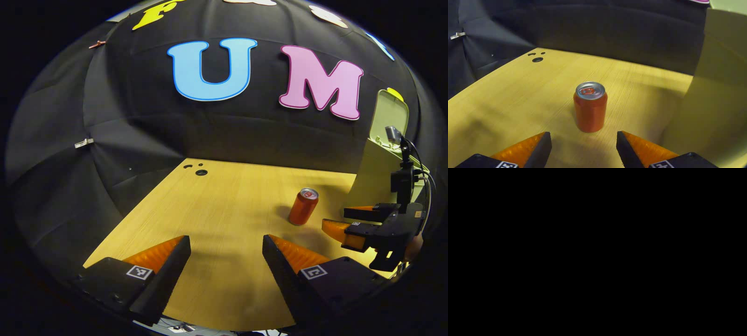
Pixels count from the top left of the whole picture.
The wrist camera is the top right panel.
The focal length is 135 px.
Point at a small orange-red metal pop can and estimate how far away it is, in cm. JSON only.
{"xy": [590, 107], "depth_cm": 22.9}
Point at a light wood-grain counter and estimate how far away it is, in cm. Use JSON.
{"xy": [516, 98], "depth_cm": 38.6}
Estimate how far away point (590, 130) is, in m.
0.277
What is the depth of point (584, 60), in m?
0.603
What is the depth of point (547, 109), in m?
0.351
